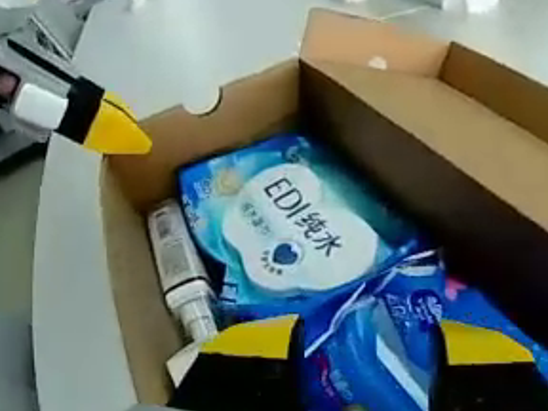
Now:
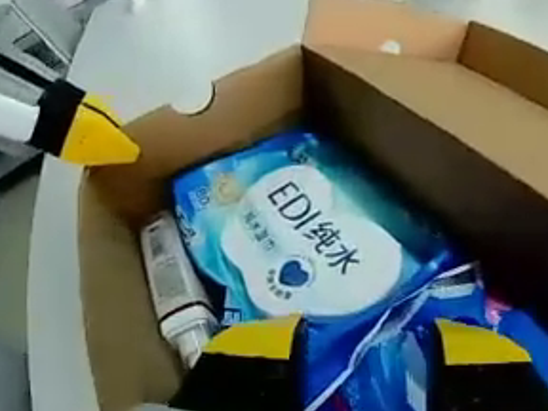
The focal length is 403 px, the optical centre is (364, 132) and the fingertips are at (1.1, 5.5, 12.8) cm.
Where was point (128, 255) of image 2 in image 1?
[137, 235]
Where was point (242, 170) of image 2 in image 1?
[242, 165]
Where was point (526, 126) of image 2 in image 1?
[496, 140]
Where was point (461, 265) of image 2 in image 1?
[426, 250]
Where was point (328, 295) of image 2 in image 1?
[314, 273]
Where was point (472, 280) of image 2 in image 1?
[435, 263]
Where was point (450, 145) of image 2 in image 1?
[427, 155]
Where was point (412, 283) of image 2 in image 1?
[385, 264]
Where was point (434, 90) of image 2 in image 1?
[416, 107]
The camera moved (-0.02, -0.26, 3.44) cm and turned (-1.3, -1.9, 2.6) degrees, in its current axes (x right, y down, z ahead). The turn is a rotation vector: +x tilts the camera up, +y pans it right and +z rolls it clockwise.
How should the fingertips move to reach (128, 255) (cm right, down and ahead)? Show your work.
Same point in image 1: (137, 235)
Lens distortion: too large to triangulate
Depth by eye ≈ 18.3 cm
Right of the camera ≈ -12.7 cm
Down from the camera ≈ 6.6 cm
From the fingertips = (right, down, depth) - fingertips = (-12.7, 6.6, 18.3) - (1.1, 5.5, 12.8) = (-13.8, 1.1, 5.5) cm
Between the fingers? no
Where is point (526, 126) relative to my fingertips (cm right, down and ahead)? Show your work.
Same point in image 1: (496, 140)
Lens distortion: too large to triangulate
Depth by eye ≈ 21.3 cm
Right of the camera ≈ 9.0 cm
Down from the camera ≈ -0.3 cm
From the fingertips = (right, down, depth) - fingertips = (9.0, -0.3, 21.3) - (1.1, 5.5, 12.8) = (7.9, -5.8, 8.5) cm
Between the fingers? no
